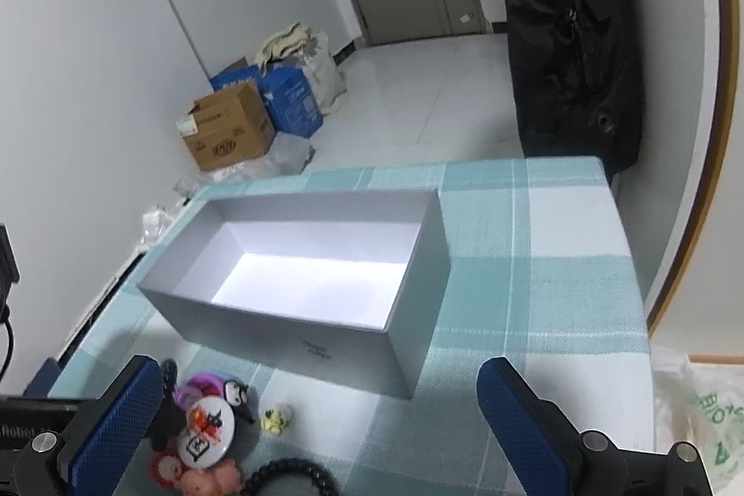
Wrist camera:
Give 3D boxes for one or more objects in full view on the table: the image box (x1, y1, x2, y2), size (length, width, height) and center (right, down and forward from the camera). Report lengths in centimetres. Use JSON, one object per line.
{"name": "gray open box", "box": [140, 190, 450, 397], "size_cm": [18.8, 10.5, 6.3], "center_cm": [-5.3, 1.8, 22.9]}

